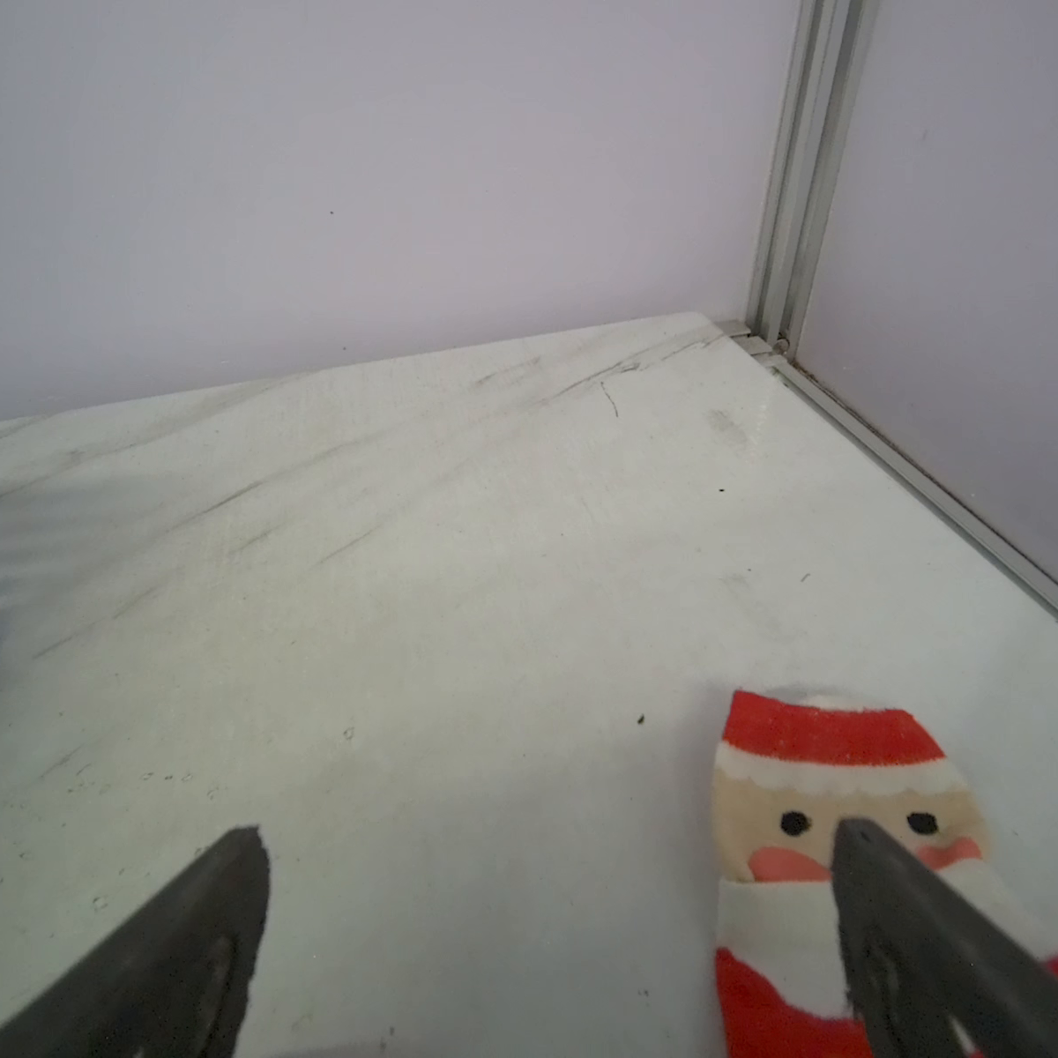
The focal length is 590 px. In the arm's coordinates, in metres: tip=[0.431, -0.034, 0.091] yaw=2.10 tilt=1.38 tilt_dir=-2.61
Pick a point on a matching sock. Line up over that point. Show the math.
Matching sock: pixel (838, 758)
Where the gripper would land: (555, 1015)
Offset right in the image ≈ 0.084 m
Offset up in the image ≈ 0.055 m
Image right, in the arm's axes = (cos(yaw), sin(yaw)) = (cos(2.10), sin(2.10)) = (-0.505, 0.863)
Image up, in the arm's axes = (-sin(yaw), cos(yaw)) = (-0.863, -0.505)
Move = offset right × image right + offset up × image up = 0.084 × (-0.505, 0.863) + 0.055 × (-0.863, -0.505) = (-0.090, 0.045) m
New position = tip + move = (0.431, -0.034) + (-0.090, 0.045) = (0.341, 0.011) m
Length of the move = √((-0.090)² + 0.045²) = 0.101 m
Lined up before the move (within 0.02 m)? 0.101 ≥ 0.02, so no
